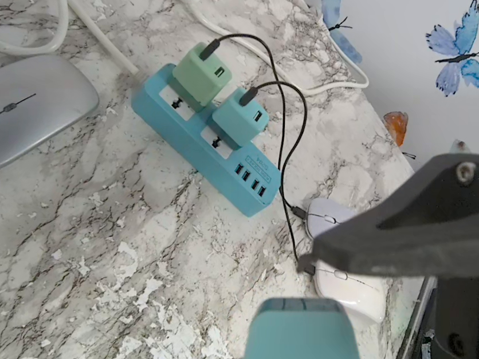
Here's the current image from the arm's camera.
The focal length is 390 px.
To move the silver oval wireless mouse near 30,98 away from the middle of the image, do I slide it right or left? left
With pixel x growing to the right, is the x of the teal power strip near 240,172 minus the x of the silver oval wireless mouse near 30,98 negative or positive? positive
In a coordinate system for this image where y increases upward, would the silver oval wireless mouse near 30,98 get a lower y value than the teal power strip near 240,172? no
